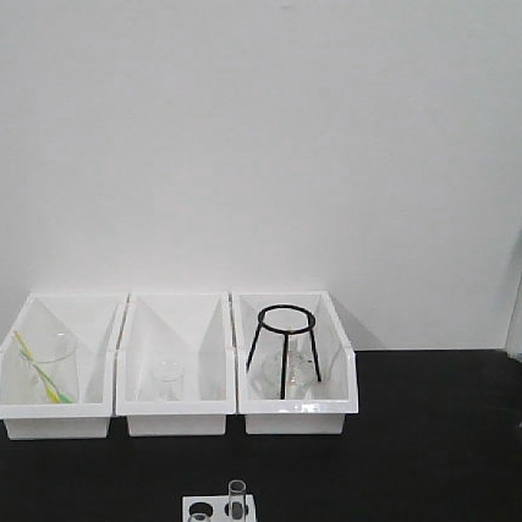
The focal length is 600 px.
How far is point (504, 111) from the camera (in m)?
0.858
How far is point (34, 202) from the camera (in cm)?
88.7
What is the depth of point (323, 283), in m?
0.953
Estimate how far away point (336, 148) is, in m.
0.869
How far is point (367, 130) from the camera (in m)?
0.862
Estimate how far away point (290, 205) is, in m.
0.900
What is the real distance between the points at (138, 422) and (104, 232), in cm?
29.4
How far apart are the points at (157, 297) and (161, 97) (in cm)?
30.2
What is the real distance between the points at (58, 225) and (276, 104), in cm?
36.4
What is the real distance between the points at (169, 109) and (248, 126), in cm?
11.4
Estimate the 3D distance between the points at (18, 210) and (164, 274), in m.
0.237
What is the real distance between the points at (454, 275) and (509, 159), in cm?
19.3
